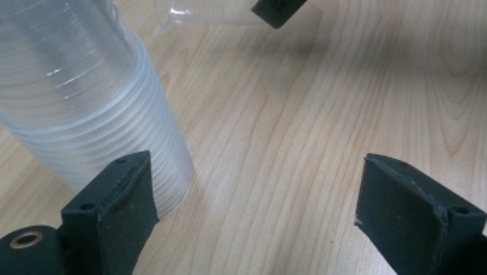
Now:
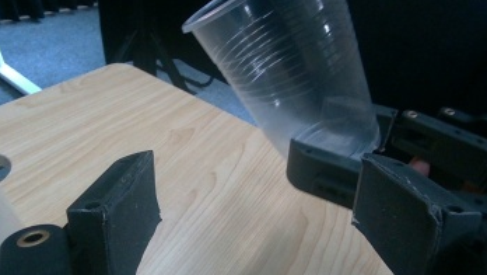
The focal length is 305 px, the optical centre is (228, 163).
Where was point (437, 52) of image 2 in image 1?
out of view
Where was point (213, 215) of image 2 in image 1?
[229, 33]
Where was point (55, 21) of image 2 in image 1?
out of view
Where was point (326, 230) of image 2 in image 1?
[342, 12]
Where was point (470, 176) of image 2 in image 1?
out of view
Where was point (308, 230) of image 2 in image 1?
[324, 17]
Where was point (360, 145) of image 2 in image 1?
out of view
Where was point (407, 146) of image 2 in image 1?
moved
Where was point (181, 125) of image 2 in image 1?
out of view
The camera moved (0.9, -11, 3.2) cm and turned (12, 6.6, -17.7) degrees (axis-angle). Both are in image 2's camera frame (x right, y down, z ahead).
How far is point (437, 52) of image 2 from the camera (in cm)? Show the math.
In image 1: out of view, so can't triangulate
Depth ≈ 84.5 cm
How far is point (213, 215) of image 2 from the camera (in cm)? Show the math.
In image 1: (229, 33)
Lens distortion: small
Corrected for the turn = (229, 33) rotated by (-12, -6.6, 17.7) degrees = (223, 103)
Disparity in y = 103 - 215 = -112 px
Pixels from centre = 103 - 163 = -60 px
Depth = (focal length · move down - pixels from centre · move ahead) / disparity = (305 · (-11) - (-60) · 3.2) / (-112) = (-3355 - (-192)) / (-112) = -3163 / (-112) = 28.2 cm
